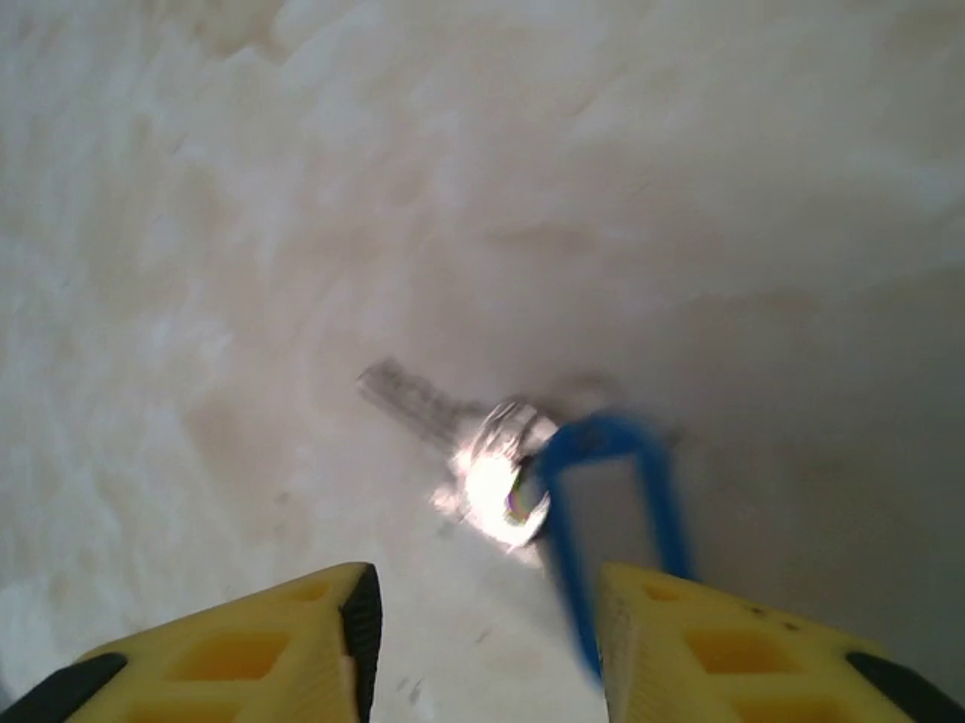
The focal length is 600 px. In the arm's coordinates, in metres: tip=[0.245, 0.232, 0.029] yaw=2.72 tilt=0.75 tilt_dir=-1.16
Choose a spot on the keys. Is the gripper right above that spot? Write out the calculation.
Keys: at (505, 469)
Going straight down, the gripper lands at: (541, 563)
Error right in the picture ≈ -0.007 m
Error up in the picture ≈ 0.016 m
Picture right, in the arm's axes = (cos(yaw), sin(yaw)) = (cos(2.72), sin(2.72)) = (-0.912, 0.409)
Picture up, in the arm's axes = (-sin(yaw), cos(yaw)) = (-0.409, -0.912)
Move = error right · picture right + error up · picture up = -0.007 · (-0.912, 0.409) + 0.016 · (-0.409, -0.912) = (0.000, -0.017) m
New position = tip + move = (0.245, 0.232) + (0.000, -0.017) = (0.245, 0.215) m
Length of the move = √(0.000² + (-0.017)²) = 0.017 m
Lined up (within 0.02 m)? 0.017 < 0.02, so yes
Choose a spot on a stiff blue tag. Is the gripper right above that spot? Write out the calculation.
Stiff blue tag: at (561, 446)
Going straight down, the gripper lands at: (541, 563)
Error right in the picture ≈ 0.004 m
Error up in the picture ≈ 0.022 m
Picture right, in the arm's axes = (cos(yaw), sin(yaw)) = (cos(2.72), sin(2.72)) = (-0.912, 0.409)
Picture up, in the arm's axes = (-sin(yaw), cos(yaw)) = (-0.409, -0.912)
Move = error right · picture right + error up · picture up = 0.004 · (-0.912, 0.409) + 0.022 · (-0.409, -0.912) = (-0.013, -0.018) m
New position = tip + move = (0.245, 0.232) + (-0.013, -0.018) = (0.232, 0.214) m
Length of the move = √((-0.013)² + (-0.018)²) = 0.022 m
Lined up (within 0.02 m)? 0.022 ≥ 0.02, so no
